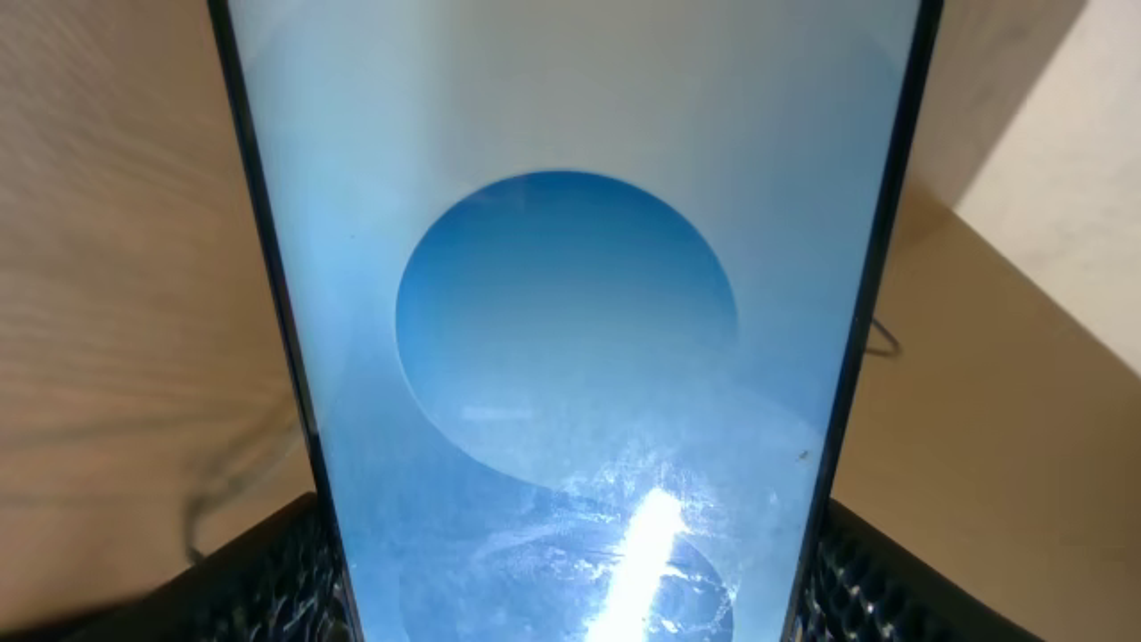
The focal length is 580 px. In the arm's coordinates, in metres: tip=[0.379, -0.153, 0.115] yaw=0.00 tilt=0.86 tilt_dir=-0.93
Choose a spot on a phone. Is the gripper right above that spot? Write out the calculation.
Phone: at (576, 184)
Where the gripper would land: (569, 527)
Offset right in the picture ~ 0.019 m
Offset up in the picture ~ 0.046 m
Picture right, in the arm's axes = (cos(yaw), sin(yaw)) = (cos(0.00), sin(0.00)) = (1.000, 0.000)
Picture up, in the arm's axes = (-sin(yaw), cos(yaw)) = (0.000, 1.000)
Move = offset right * picture right + offset up * picture up = 0.019 * (1.000, 0.000) + 0.046 * (0.000, 1.000) = (0.019, 0.046) m
Target = tip + move = (0.379, -0.153) + (0.019, 0.046) = (0.398, -0.107) m
Length of the move = sqrt(0.019**2 + 0.046**2) = 0.050 m
Lined up (within 0.02 m)? 0.050 >= 0.02, so no
